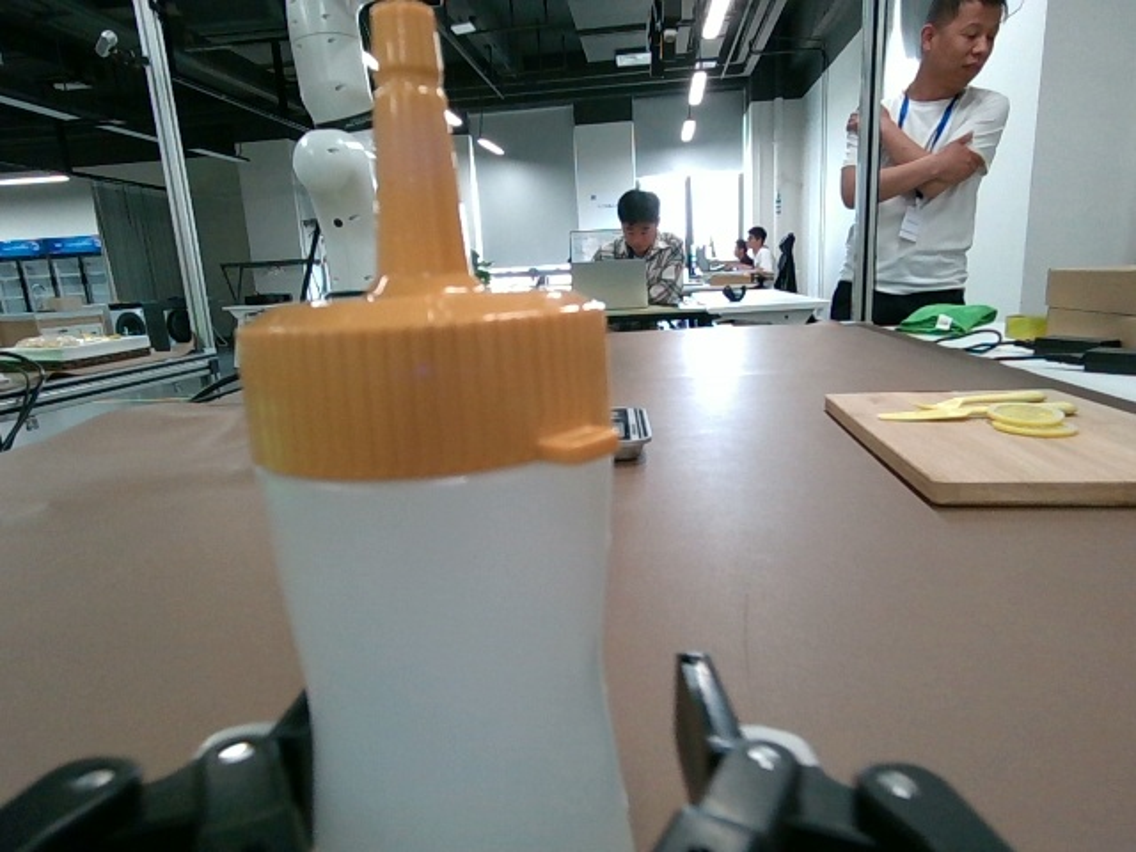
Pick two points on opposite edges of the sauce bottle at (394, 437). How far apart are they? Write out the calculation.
Physical size ≈ 4.6 cm
Edges: (251, 452), (610, 415)
Size in pixels = sqrt((610 - 251)^2 + (452 - 415)^2) = 361 px
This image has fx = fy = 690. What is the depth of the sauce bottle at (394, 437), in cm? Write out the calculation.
Distance = focal length * physical size / size in pixels = 690 * 4.6 / 361 = 8.8 cm
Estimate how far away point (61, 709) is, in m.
0.273
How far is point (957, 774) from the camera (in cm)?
21.6
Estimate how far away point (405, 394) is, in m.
0.076
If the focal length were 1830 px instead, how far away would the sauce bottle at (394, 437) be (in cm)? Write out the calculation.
Distance = focal length * physical size / size in pixels = 1830 * 4.6 / 361 = 23.3 cm
